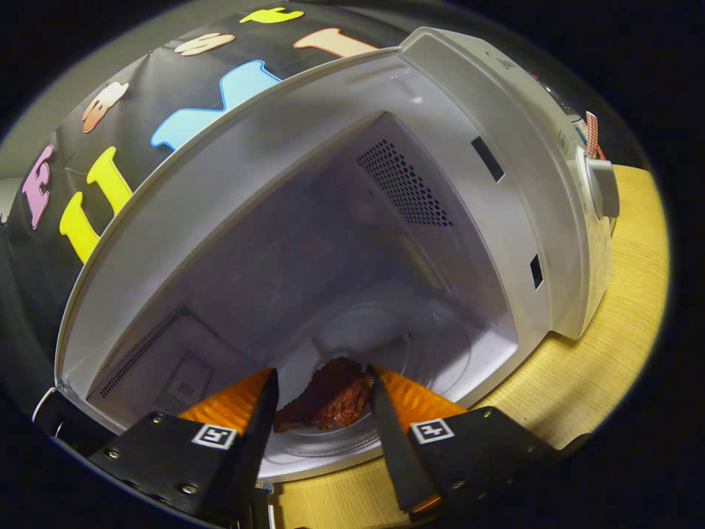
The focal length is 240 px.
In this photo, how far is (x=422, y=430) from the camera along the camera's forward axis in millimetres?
63

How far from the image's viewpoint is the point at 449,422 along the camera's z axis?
6.4 cm

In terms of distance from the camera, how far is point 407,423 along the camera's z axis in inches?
2.95

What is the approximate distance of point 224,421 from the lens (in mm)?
67

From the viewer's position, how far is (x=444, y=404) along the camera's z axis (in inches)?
3.39

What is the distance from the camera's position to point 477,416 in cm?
6.4

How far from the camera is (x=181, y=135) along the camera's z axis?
0.339 meters

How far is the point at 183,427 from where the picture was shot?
0.049 meters
